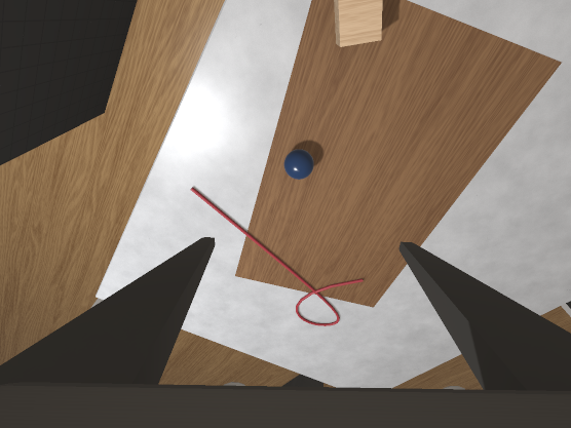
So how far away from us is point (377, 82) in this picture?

about 33.5cm

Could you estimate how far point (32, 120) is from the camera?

about 70.0cm

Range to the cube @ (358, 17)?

about 26.8cm

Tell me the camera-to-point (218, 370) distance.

about 210.4cm

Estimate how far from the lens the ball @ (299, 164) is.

about 35.9cm

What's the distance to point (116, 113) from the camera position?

about 104.0cm

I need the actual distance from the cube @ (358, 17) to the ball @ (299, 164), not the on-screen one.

about 16.2cm

